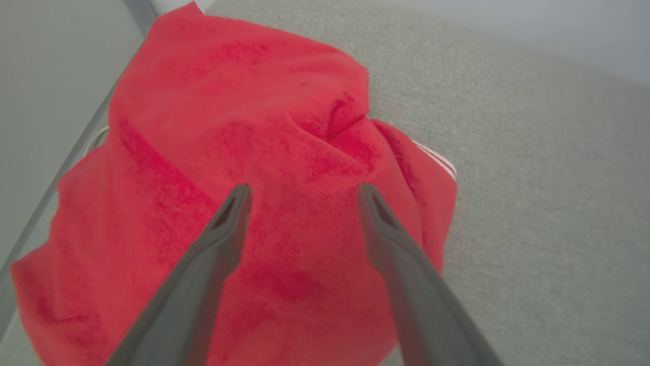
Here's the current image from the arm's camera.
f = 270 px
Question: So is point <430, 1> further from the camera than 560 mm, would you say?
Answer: no

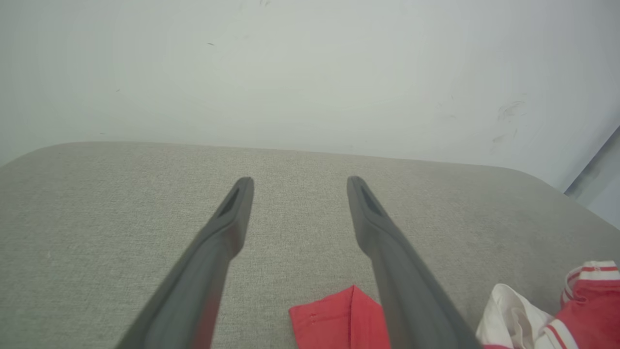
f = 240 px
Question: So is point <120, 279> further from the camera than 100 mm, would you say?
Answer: yes

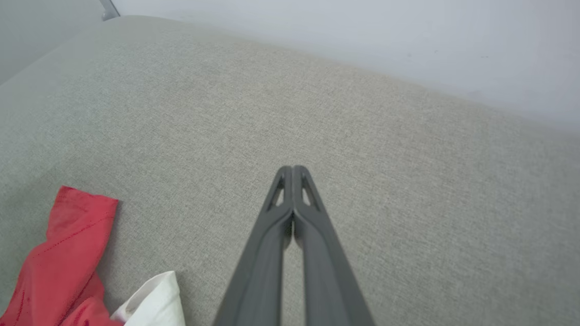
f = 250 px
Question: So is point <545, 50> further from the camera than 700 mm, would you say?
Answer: no

